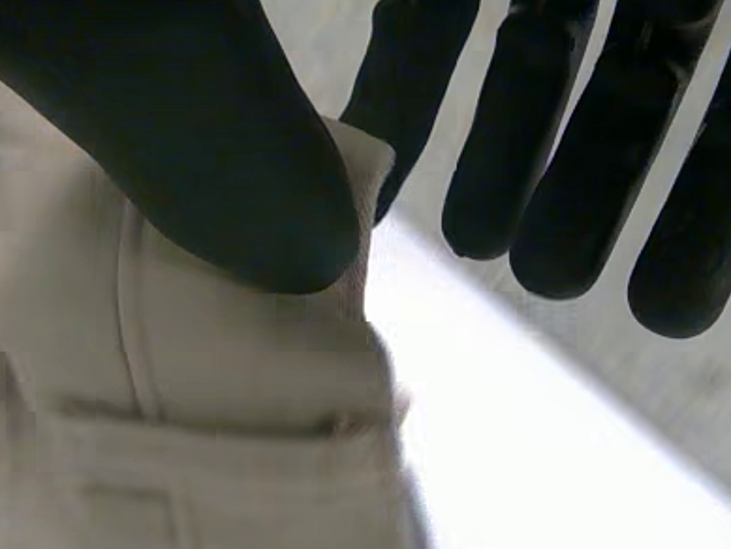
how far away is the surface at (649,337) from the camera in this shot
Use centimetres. 62.7cm
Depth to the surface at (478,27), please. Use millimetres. 699mm
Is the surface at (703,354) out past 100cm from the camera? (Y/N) N
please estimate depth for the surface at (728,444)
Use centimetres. 59.4cm
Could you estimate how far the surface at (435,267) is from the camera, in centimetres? 70.4cm
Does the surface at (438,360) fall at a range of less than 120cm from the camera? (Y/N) Y
